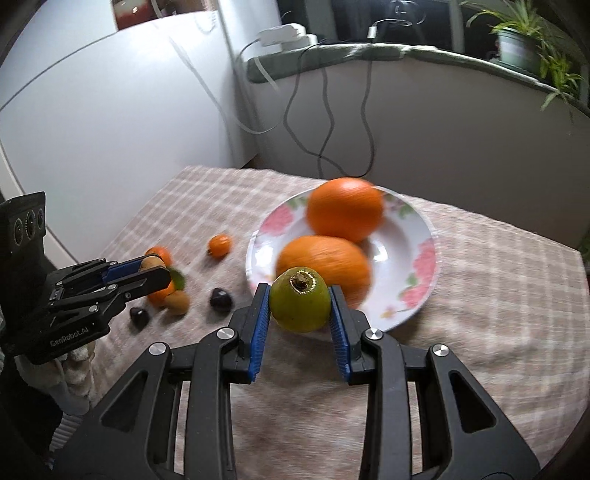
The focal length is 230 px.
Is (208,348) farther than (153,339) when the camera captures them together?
No

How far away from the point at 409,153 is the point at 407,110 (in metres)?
0.11

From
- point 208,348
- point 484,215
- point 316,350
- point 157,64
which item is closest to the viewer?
point 208,348

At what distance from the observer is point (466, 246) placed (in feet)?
0.67

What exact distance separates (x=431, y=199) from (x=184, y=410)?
663 millimetres

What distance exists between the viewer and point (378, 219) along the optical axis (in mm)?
204

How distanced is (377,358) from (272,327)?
141 millimetres

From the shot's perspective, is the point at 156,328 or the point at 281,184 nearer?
the point at 156,328

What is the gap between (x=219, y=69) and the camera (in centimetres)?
48.4

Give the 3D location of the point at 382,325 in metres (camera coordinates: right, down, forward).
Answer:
(0.061, 0.065, 0.143)

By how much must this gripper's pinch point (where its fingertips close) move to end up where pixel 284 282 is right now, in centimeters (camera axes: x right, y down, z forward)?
(-0.7, -1.3, -2.3)

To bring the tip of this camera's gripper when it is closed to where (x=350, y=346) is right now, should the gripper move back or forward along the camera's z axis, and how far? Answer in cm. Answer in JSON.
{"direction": "back", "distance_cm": 5.6}

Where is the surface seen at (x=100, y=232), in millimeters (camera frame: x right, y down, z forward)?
(-408, -1, 343)

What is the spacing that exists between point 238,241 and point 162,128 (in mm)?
373

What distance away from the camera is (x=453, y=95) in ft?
1.07

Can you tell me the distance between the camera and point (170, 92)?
0.40 metres

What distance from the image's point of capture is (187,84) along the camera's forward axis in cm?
42.5

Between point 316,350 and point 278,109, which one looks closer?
point 316,350

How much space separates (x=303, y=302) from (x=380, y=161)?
0.54m

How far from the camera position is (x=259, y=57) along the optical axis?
474mm

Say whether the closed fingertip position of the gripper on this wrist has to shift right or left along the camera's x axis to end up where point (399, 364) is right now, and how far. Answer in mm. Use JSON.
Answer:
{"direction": "right", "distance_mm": 32}

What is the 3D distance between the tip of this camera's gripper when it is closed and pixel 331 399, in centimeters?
9.2

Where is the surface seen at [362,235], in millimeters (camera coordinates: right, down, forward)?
(61, 2, 205)

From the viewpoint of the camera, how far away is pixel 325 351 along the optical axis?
0.17 meters

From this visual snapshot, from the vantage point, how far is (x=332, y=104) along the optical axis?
48.1cm

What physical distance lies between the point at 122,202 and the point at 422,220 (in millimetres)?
530

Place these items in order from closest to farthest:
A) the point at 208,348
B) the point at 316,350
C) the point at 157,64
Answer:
the point at 208,348
the point at 316,350
the point at 157,64
